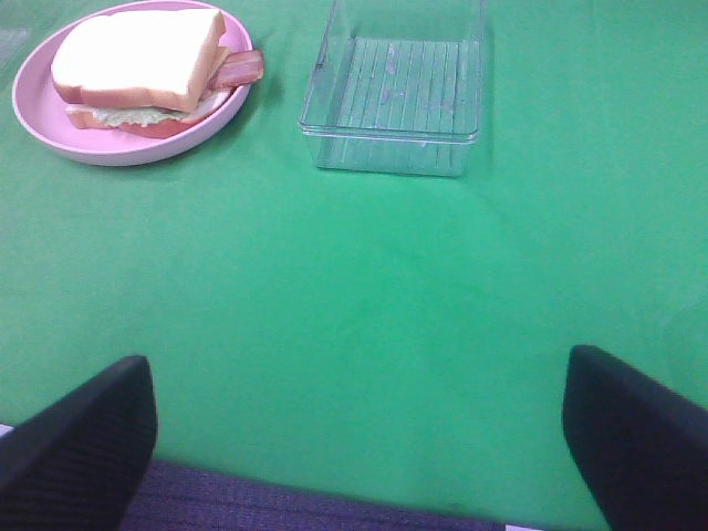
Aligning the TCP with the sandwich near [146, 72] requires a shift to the left.
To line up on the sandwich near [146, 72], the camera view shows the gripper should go up.
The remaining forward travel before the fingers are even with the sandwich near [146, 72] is 355 mm.
